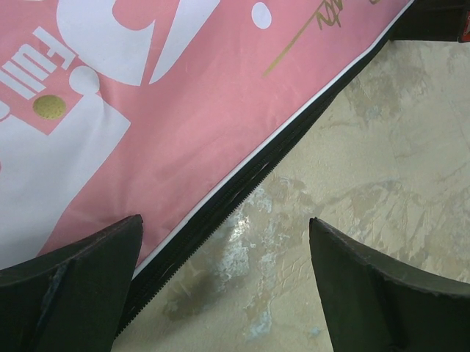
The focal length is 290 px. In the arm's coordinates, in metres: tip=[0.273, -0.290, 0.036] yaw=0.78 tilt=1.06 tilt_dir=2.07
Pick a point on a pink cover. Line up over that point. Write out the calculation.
Pink cover: at (136, 102)
Going straight down, the gripper lands at: (204, 225)
Offset right in the picture ≈ -0.045 m
Offset up in the picture ≈ 0.067 m
Picture right, in the arm's axes = (cos(yaw), sin(yaw)) = (cos(0.78), sin(0.78)) = (0.711, 0.703)
Picture up, in the arm's axes = (-sin(yaw), cos(yaw)) = (-0.703, 0.711)
Move = offset right · picture right + offset up · picture up = -0.045 · (0.711, 0.703) + 0.067 · (-0.703, 0.711) = (-0.079, 0.016) m
Goal = tip + move = (0.273, -0.290) + (-0.079, 0.016) = (0.194, -0.274) m
Length of the move = √((-0.079)² + 0.016²) = 0.081 m
Already lined up (within 0.02 m)? 0.081 ≥ 0.02, so no
